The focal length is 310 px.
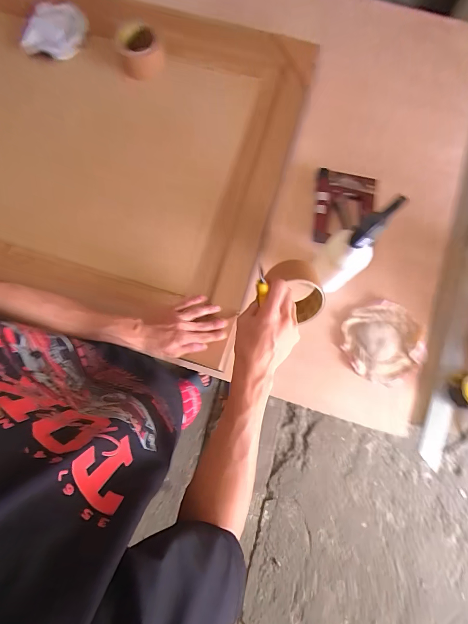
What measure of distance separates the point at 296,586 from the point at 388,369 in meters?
1.129

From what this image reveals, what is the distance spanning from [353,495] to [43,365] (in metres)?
1.407

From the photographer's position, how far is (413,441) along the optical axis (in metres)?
1.321

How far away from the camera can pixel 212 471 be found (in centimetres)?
35.8

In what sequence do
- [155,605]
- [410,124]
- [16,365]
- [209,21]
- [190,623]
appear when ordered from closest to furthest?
[155,605], [190,623], [16,365], [209,21], [410,124]

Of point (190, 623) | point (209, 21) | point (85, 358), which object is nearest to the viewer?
point (190, 623)

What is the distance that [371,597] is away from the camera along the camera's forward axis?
123.2cm

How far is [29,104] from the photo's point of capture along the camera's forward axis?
678mm

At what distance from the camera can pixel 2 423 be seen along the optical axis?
215 millimetres

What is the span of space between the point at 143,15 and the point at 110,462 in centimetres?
94.8

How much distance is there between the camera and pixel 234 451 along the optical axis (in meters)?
0.365

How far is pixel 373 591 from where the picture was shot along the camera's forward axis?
1.233 metres

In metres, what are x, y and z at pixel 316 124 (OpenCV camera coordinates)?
(0.212, -0.480, 0.820)

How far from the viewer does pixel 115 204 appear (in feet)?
2.173

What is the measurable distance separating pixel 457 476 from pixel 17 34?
2.108 meters

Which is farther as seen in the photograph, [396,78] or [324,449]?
[324,449]

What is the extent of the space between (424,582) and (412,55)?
70.84 inches

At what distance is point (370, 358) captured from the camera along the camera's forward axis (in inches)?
24.15

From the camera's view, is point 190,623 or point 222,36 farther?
point 222,36

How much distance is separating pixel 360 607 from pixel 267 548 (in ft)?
1.383

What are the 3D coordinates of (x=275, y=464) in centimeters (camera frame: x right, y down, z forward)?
(18.1, 67.2, 135.8)

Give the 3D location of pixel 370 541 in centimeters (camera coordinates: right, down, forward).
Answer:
(56.6, 95.4, 127.5)

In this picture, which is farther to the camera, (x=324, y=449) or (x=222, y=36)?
(x=324, y=449)
